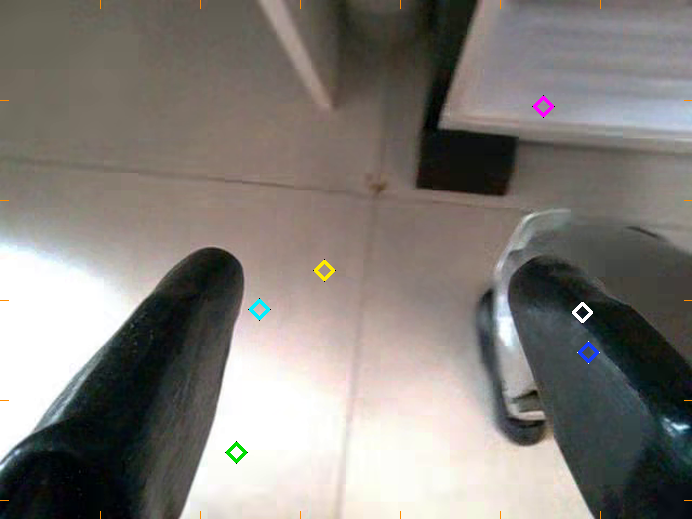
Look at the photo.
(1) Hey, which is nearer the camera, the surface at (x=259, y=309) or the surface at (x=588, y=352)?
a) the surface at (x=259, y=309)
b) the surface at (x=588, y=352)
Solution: b
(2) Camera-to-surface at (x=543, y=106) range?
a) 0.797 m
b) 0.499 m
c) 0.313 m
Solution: b
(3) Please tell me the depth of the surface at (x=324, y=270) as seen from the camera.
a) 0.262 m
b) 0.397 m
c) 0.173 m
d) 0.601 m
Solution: d
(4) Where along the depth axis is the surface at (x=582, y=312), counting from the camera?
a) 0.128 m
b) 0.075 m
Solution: b
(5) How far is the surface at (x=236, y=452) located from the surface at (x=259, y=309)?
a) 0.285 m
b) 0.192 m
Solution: b
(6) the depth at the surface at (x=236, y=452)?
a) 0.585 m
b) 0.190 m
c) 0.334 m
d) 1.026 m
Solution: a
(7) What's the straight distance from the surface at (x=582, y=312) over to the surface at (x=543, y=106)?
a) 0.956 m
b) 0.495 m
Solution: b
